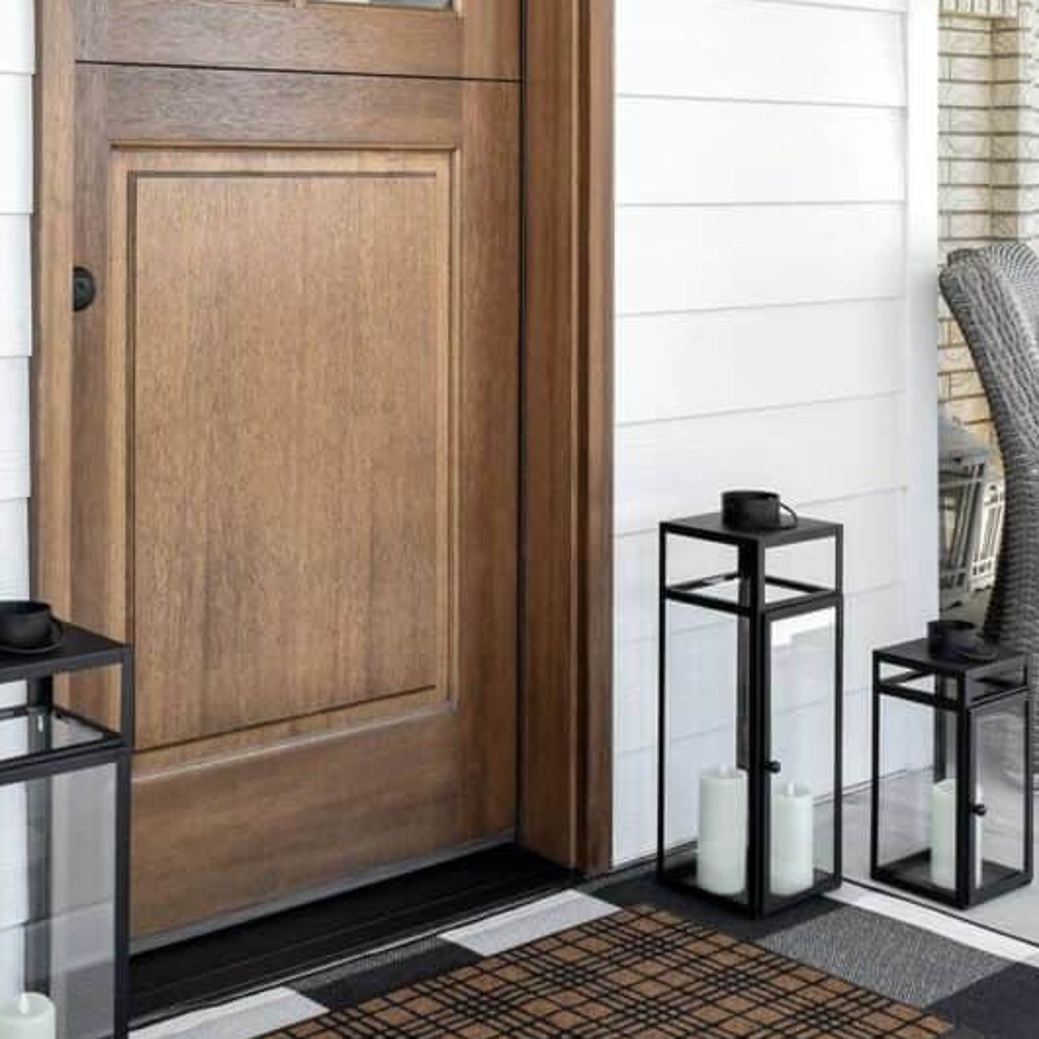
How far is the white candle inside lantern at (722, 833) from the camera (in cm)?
281.2
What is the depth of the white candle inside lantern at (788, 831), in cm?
280.3
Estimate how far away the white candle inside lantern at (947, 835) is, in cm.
282.4
